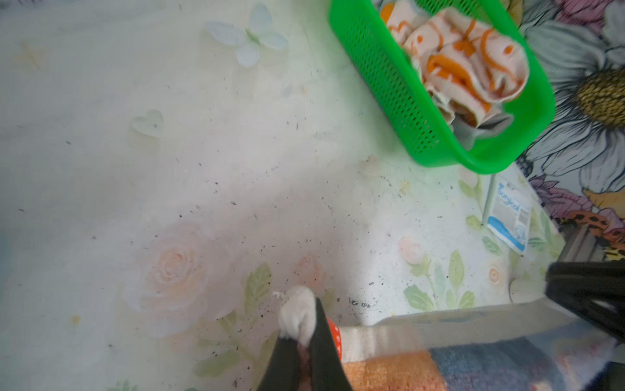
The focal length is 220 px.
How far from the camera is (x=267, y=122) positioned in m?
0.304

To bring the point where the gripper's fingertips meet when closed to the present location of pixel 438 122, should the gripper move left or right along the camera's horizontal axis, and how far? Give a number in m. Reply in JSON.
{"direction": "right", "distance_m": 0.159}

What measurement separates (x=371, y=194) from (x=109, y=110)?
343 millimetres

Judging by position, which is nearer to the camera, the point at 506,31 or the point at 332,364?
the point at 332,364

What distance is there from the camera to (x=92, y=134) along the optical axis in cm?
24.1

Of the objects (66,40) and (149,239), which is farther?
(66,40)

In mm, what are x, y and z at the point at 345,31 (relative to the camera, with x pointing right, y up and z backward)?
(64, 227, -341)

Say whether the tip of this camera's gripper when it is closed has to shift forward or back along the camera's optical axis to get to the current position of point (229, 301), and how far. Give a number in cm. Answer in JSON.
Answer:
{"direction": "forward", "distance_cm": 15.0}

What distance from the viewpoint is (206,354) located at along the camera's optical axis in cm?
22.7

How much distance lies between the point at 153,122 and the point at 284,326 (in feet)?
0.918

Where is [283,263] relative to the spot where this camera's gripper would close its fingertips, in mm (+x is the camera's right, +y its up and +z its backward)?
(-25, -35, -175)

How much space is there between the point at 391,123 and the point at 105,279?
40.8 centimetres

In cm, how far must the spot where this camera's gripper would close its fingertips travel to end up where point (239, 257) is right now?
18.0

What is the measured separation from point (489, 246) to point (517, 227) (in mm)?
75

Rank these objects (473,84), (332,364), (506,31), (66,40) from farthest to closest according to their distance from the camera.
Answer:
1. (506,31)
2. (473,84)
3. (66,40)
4. (332,364)

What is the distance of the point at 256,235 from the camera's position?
26.6 cm

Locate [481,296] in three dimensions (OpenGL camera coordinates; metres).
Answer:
(0.275, -0.158, -0.342)

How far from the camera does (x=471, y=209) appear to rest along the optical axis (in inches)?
14.82

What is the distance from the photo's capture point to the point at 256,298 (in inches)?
9.91

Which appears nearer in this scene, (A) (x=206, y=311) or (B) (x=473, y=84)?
(A) (x=206, y=311)

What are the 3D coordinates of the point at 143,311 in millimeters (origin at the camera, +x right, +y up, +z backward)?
(-162, -116, -220)

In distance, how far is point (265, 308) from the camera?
0.252 metres

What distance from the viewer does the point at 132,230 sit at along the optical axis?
0.232 meters

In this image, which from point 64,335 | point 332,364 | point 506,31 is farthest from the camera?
point 506,31

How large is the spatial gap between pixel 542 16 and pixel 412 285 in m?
0.476

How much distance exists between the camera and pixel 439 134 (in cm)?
26.5

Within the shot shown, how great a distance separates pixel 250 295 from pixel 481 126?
1.395 ft
